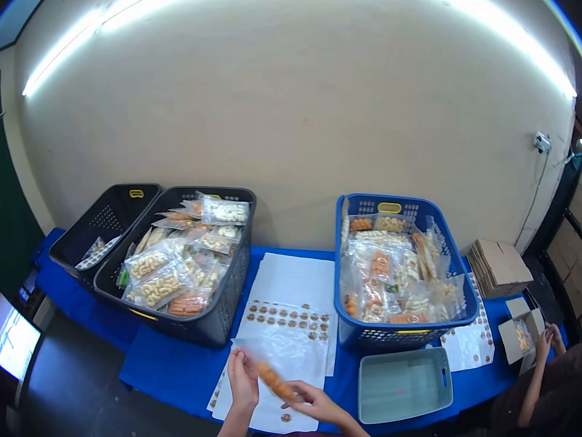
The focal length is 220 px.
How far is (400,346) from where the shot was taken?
0.573 metres

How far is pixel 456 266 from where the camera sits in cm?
59.8

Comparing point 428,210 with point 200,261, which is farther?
point 428,210

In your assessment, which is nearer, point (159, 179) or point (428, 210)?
point (428, 210)

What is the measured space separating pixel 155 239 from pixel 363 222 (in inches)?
31.43

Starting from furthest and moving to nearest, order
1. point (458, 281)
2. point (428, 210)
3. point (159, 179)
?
point (159, 179) > point (428, 210) > point (458, 281)

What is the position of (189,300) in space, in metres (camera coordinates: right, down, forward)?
(-0.259, 0.209, 0.502)

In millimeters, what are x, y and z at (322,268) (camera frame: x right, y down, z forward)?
(140, 217, 959)

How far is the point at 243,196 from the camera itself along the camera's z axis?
2.698 feet

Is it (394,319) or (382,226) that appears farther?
(382,226)

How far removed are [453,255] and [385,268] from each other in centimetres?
26.5

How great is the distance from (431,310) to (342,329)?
1.013ft

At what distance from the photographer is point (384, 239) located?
2.664 ft

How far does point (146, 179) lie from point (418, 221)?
1.285m

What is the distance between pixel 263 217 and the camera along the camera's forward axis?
0.971 m

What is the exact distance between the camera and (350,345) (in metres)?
0.611

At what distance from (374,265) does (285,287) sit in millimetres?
382

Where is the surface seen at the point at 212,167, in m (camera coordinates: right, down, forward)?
(-0.319, -0.210, 0.861)

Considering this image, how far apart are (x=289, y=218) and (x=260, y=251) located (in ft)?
0.727

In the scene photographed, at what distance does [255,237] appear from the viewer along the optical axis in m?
1.027

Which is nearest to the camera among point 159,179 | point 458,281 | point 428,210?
point 458,281

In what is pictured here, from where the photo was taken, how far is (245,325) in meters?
0.745

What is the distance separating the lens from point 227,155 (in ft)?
2.741
